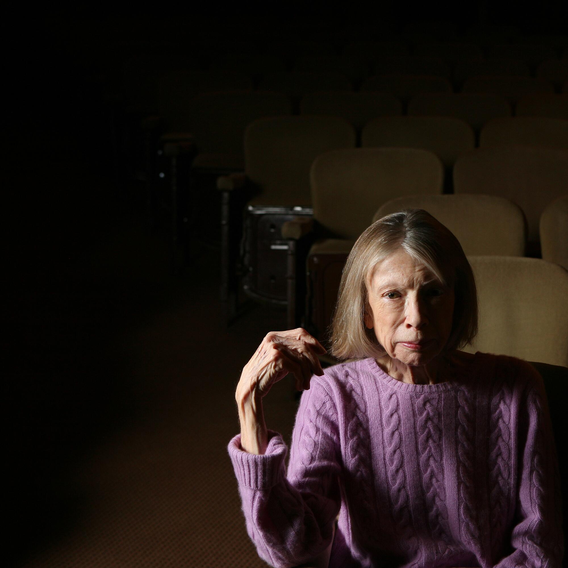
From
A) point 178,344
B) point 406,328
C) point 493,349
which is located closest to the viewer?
point 406,328

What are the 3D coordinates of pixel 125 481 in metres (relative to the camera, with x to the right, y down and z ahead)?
(-0.45, 0.56, 1.90)

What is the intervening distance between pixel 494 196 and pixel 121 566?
4.71 ft

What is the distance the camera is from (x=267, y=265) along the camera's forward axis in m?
2.90

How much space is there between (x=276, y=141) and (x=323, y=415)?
2.20 m

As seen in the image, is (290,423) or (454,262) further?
(290,423)

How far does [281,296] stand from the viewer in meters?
2.90

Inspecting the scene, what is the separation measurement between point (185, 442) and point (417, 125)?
1.85 m

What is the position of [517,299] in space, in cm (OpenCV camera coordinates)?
(50, 3, 142)

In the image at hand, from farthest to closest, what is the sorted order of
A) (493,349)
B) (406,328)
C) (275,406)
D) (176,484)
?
(275,406)
(176,484)
(493,349)
(406,328)

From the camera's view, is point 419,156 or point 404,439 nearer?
point 404,439

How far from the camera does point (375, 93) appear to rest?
3.62 meters

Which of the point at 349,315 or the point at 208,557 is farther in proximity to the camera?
the point at 208,557

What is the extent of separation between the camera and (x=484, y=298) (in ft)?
4.71

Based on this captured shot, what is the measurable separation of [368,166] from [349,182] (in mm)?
99

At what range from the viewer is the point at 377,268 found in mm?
913

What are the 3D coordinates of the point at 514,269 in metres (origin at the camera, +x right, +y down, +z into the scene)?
(0.49, -0.03, 1.42)

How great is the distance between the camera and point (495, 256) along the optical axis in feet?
4.76

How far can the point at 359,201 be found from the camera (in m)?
2.64

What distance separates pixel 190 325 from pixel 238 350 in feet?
1.07

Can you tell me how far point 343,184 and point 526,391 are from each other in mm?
1773

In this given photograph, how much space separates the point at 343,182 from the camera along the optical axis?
263cm

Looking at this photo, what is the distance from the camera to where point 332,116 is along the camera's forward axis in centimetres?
309
